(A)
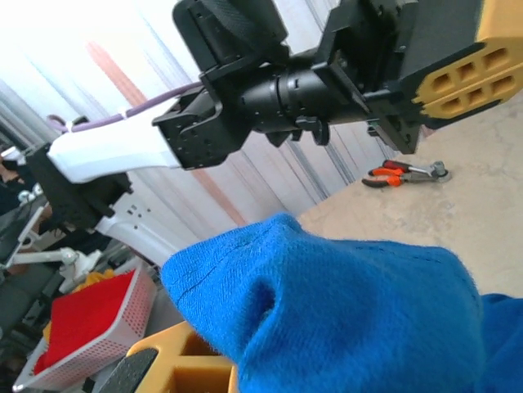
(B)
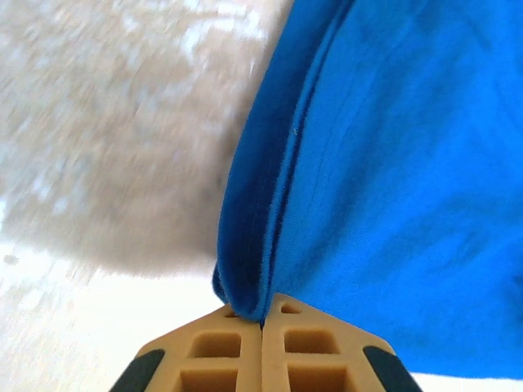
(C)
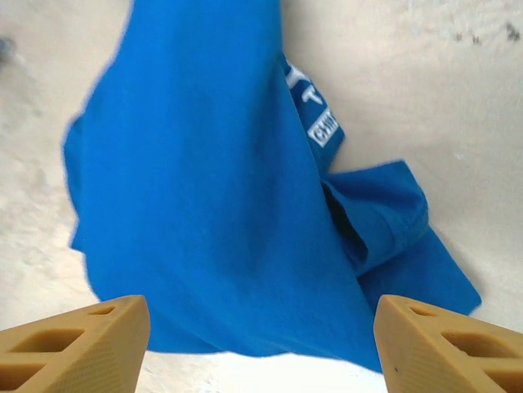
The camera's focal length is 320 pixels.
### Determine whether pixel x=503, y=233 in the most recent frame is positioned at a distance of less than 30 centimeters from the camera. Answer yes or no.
Yes

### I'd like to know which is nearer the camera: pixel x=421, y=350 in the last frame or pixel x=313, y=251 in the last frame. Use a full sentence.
Of pixel x=421, y=350 in the last frame and pixel x=313, y=251 in the last frame, the shallower in depth is pixel x=421, y=350 in the last frame.

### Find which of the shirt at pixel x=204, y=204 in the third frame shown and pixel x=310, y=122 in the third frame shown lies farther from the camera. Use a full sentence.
Of the shirt at pixel x=204, y=204 in the third frame shown and pixel x=310, y=122 in the third frame shown, the camera is farther from pixel x=310, y=122 in the third frame shown.

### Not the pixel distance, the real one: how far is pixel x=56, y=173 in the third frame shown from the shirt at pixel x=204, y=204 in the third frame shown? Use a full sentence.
Measured in 3D, the distance from pixel x=56, y=173 in the third frame shown to the shirt at pixel x=204, y=204 in the third frame shown is 28.7 centimeters.

